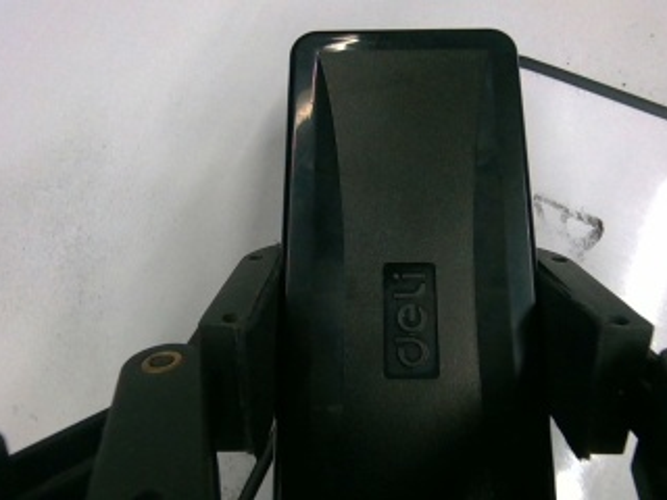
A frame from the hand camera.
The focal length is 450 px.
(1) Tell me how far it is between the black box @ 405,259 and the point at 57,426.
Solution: 4.5 inches
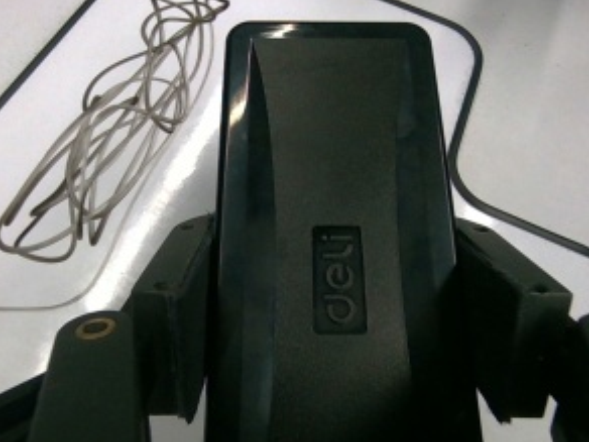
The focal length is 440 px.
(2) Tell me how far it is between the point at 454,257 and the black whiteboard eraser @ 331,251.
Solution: 0.9 inches
